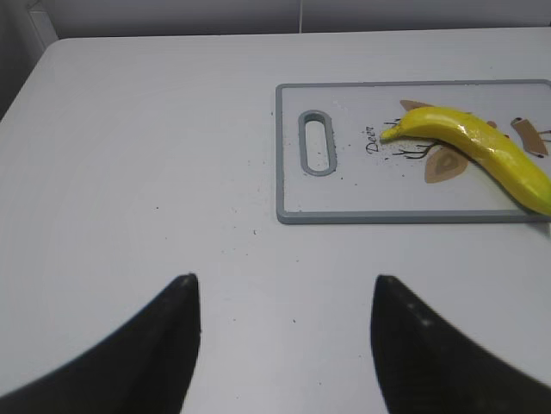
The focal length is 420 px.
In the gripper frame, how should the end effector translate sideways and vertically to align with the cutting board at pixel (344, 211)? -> right: 6.4 cm, down: 9.3 cm
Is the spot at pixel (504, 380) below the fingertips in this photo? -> yes
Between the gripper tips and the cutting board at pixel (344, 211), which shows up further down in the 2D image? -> the gripper tips
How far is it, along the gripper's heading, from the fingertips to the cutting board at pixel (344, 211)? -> approx. 29.1 cm
